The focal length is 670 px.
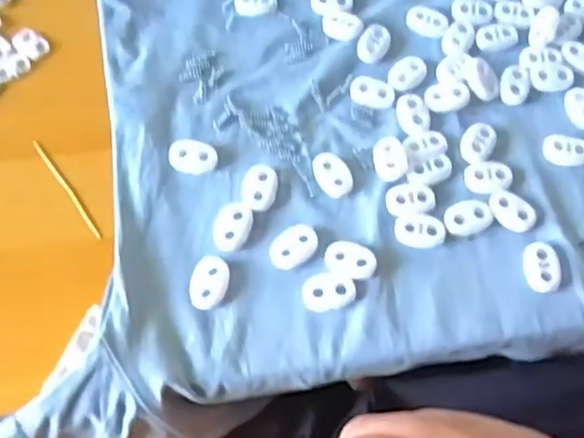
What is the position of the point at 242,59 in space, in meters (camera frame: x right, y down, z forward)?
(-0.026, -0.083, 0.348)

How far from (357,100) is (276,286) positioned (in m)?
0.105

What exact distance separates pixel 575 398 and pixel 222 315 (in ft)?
0.649

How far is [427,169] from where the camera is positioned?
0.312 meters

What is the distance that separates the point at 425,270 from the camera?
0.297 meters

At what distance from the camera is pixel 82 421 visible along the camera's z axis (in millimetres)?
277

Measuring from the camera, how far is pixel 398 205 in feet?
1.005

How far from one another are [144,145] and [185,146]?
2.0cm

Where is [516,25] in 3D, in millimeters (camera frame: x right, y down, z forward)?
(120, -104, 349)

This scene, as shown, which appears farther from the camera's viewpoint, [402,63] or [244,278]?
[402,63]

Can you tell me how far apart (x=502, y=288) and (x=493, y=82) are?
10.8 centimetres

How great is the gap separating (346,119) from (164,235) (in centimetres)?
10.4

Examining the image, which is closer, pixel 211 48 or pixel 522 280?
pixel 522 280

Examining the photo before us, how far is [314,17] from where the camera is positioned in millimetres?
355

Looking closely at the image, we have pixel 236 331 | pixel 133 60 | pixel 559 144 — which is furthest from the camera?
pixel 133 60

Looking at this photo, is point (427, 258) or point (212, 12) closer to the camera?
point (427, 258)

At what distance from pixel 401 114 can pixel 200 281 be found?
5.01 inches

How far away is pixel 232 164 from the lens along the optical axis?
0.322m

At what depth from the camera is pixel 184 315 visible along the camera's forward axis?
0.951 ft

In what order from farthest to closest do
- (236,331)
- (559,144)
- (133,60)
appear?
(133,60), (559,144), (236,331)

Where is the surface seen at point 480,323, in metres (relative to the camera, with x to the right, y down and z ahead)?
(0.081, 0.045, 0.286)

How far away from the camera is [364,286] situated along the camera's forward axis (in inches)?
11.47

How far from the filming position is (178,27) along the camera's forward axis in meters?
0.358
